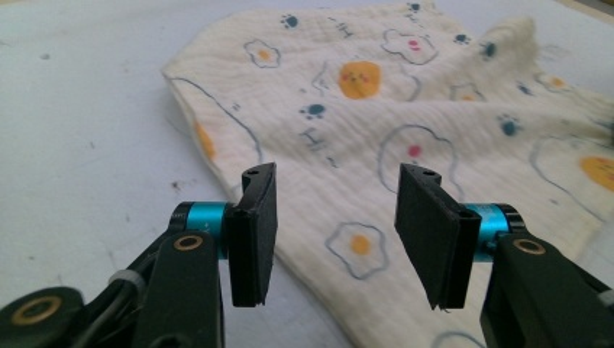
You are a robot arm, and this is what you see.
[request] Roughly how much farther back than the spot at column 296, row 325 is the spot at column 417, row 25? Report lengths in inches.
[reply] 7.1
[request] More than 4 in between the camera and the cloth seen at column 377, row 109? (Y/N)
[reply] Y
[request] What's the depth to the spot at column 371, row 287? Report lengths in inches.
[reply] 5.6
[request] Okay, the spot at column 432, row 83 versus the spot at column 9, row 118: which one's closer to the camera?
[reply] spot at column 9, row 118
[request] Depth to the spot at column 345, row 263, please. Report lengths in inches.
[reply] 5.9
